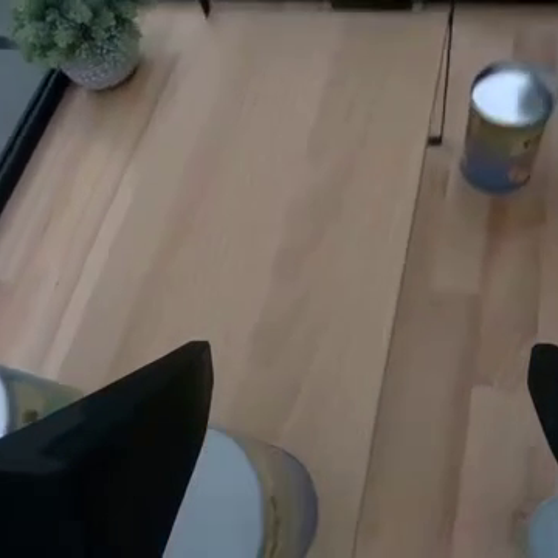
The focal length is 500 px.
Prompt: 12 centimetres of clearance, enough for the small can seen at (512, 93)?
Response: Yes.

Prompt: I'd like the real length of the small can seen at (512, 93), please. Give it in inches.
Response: 4.4 inches.

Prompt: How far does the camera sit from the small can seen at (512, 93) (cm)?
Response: 40.1 centimetres.

